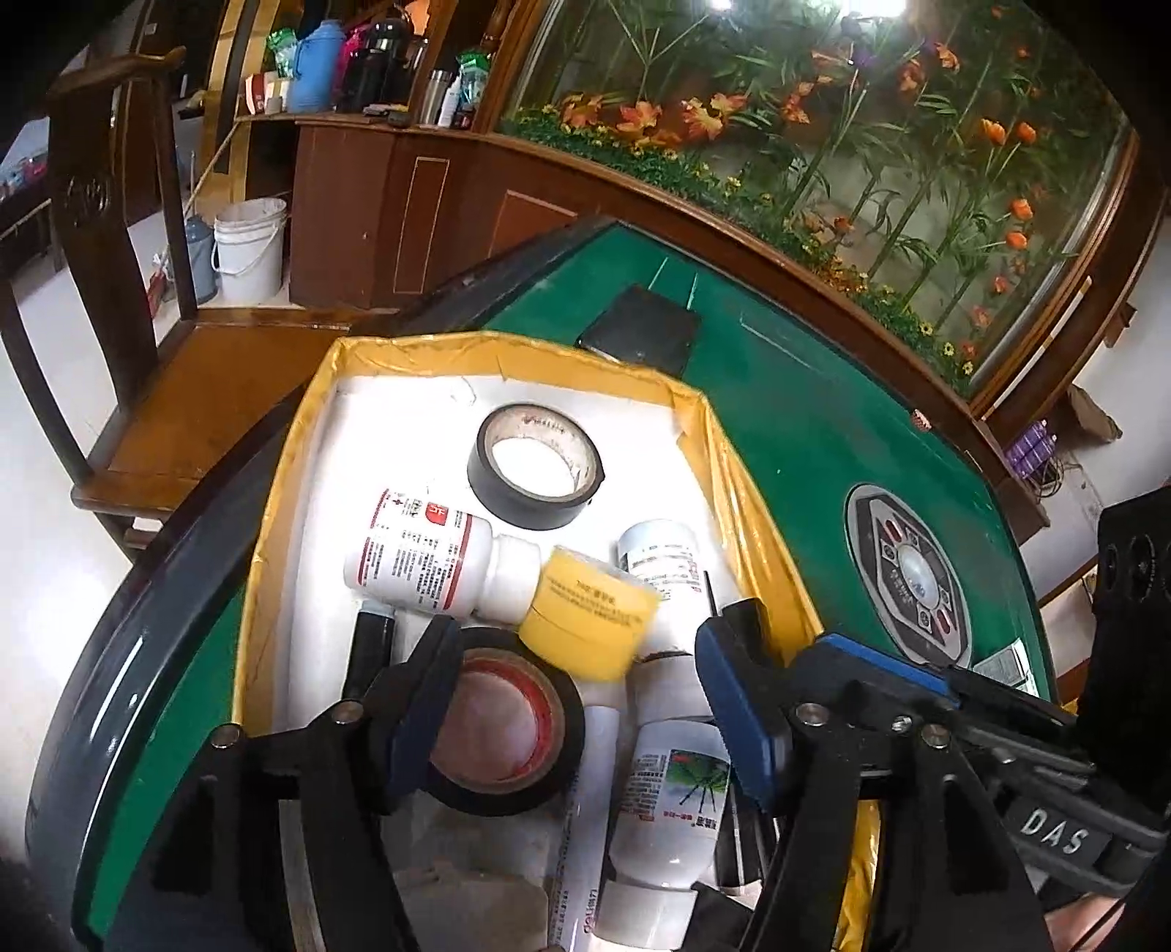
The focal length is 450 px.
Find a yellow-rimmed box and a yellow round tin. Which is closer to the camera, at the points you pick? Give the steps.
Yellow-rimmed box: at (761, 542), depth ≈ 18.2 cm
Yellow round tin: at (588, 613), depth ≈ 13.8 cm
Comparison: 13.8 < 18.2
Closer to the camera: yellow round tin
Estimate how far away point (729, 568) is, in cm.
19.6
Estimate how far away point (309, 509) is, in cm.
14.8
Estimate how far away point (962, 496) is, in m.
0.477
